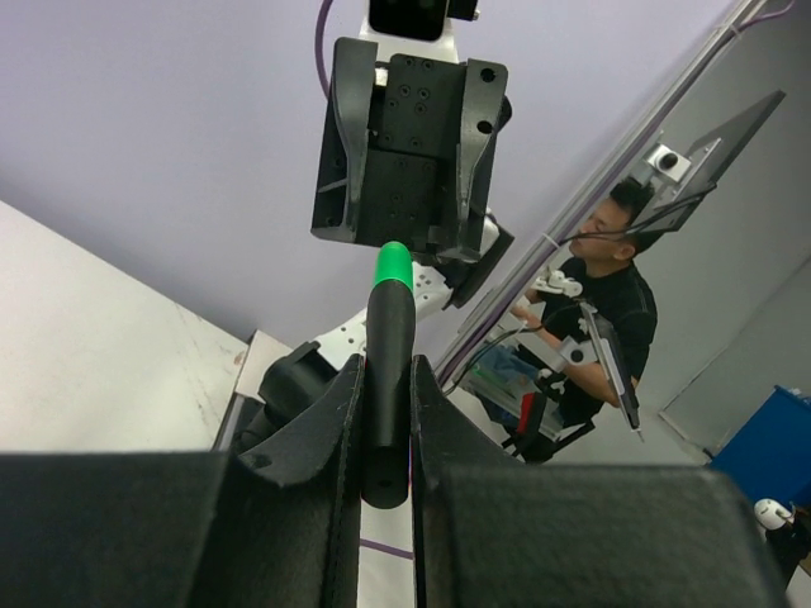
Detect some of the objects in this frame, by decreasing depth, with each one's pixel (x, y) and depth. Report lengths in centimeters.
1. blue bin: [769, 456]; 200.0 cm
2. black flat monitor: [715, 151]; 65.5 cm

